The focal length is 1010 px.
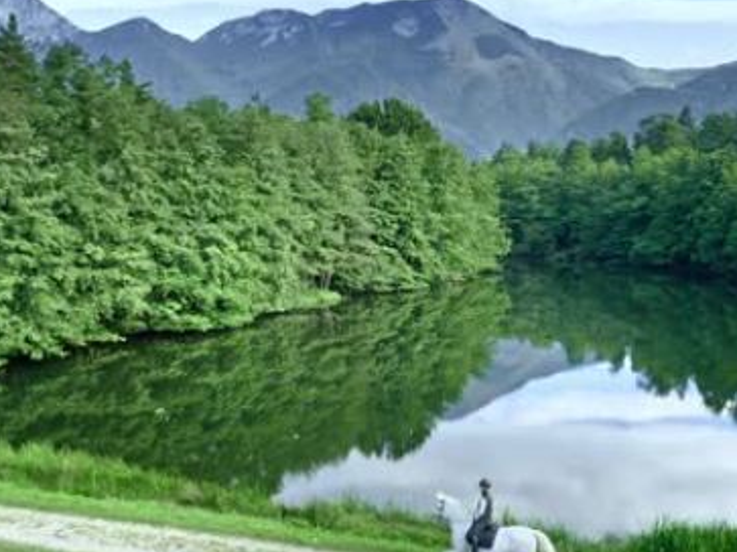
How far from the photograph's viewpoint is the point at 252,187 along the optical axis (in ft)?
206

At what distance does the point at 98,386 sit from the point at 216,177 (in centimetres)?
1935

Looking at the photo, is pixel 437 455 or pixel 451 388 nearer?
pixel 437 455

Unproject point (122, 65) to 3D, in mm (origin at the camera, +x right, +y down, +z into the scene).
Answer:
(-16606, -14222, 69225)

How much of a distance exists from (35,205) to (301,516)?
28.1 m

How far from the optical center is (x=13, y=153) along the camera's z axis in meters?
45.8

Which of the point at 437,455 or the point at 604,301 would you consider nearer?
the point at 437,455

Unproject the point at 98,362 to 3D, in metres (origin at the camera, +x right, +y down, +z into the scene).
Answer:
(-12.77, 4.10, 48.19)

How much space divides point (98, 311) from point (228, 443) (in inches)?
690

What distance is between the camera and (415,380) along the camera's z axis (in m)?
46.2

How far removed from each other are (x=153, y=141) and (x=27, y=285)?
49.0 ft

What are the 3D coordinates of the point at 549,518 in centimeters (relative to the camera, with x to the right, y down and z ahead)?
(472, 633, 2597)

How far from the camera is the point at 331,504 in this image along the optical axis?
75.6 ft

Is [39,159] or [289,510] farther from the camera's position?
[39,159]

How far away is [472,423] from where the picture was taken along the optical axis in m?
38.9

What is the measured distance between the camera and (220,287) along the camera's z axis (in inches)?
2272

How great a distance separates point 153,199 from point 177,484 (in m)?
32.2

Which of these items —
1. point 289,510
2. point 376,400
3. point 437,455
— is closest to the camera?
point 289,510

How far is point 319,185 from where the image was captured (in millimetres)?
71654

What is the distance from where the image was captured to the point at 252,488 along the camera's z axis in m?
28.6

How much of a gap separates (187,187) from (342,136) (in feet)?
71.7

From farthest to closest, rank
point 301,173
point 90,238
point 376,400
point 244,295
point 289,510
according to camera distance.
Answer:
point 301,173 > point 244,295 > point 90,238 > point 376,400 > point 289,510

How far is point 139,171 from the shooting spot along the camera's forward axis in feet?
176
